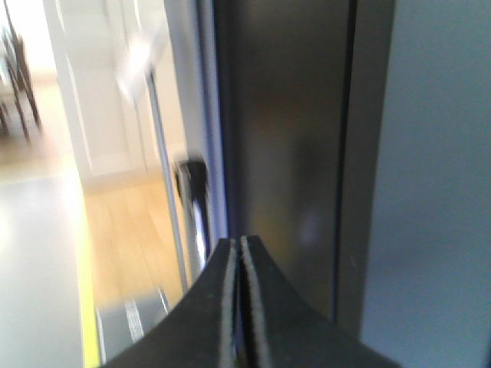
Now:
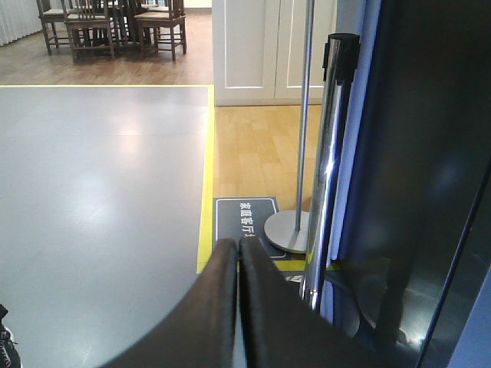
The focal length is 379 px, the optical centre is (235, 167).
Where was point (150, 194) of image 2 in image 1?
[17, 321]
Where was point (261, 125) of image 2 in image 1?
[137, 203]
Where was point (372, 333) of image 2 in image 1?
out of view
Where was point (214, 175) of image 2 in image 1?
[92, 276]
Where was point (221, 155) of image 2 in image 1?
[97, 249]
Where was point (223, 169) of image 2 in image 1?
[101, 267]
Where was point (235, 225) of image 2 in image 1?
[124, 334]
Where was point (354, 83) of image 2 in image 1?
[213, 185]
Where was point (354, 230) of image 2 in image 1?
hidden
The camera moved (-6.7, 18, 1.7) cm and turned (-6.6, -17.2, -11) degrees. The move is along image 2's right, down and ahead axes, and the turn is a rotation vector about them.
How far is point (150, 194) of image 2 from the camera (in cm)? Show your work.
Match in image 1: (17, 321)
Lens distortion: small
With the camera's turn undone = (17, 321) rotated by (6.6, 17.2, 11) degrees = (136, 230)
Shift in y = 230 − 194 = 36 px
Pixels from centre = 230 − 167 = 63 px
Depth = (focal length × move down − pixels from centre × move ahead) / shift = (379 × 18 − 63 × 1.7) / 36 = (6822 − 107.1) / 36 = 6714.9 / 36 = 186.5 cm
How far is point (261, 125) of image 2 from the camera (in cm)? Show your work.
Match in image 1: (137, 203)
Lens distortion: small
With the camera's turn undone = (137, 203) rotated by (6.6, 17.2, 11) degrees = (252, 151)
Shift in y = 151 − 125 = 26 px
Pixels from centre = 151 − 167 = -16 px
Depth = (focal length × move down − pixels from centre × move ahead) / shift = (379 × 18 − (-16) × 1.7) / 26 = (6822 − (-27.2)) / 26 = 6849.2 / 26 = 263.4 cm
